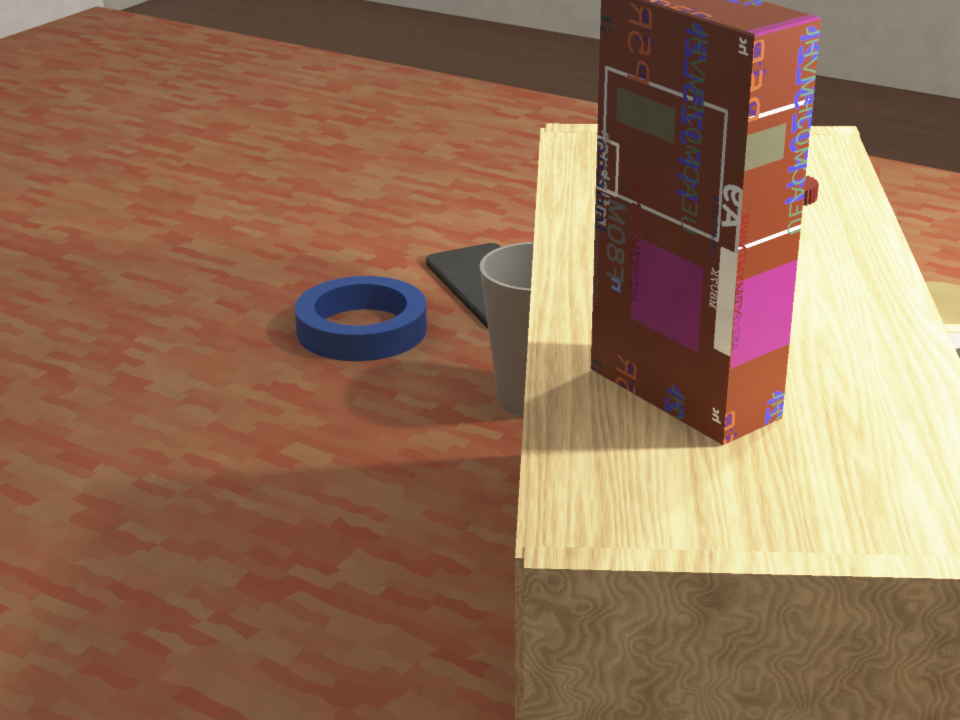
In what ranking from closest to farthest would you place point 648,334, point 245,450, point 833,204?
point 648,334
point 833,204
point 245,450

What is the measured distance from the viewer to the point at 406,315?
1.256 m

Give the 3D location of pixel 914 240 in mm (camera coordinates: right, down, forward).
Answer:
(400, -110, 1433)

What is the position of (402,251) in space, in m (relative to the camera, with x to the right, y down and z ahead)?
(-0.071, -0.099, 1.423)

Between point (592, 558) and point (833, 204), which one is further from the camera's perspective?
point (833, 204)

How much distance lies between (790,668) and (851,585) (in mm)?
44

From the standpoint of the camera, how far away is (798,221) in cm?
62.6

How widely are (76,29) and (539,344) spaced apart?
4.887ft

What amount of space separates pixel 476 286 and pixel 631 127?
2.310 feet

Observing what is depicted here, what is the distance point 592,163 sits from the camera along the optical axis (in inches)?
36.87

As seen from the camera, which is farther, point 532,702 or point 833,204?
point 833,204

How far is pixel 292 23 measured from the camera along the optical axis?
4.878 metres

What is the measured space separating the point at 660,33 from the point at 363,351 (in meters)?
0.660

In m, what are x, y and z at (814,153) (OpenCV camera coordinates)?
(0.203, -0.126, 0.947)

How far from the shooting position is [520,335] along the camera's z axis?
1.121 meters

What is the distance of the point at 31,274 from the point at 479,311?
41.0 centimetres

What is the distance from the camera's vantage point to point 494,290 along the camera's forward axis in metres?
1.113

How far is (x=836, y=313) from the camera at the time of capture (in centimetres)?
75.9

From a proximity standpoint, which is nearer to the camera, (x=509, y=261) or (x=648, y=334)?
(x=648, y=334)

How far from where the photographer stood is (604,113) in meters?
0.649

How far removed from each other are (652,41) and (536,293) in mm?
197

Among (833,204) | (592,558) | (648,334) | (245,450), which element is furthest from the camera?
(245,450)

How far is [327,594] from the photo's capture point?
0.973m
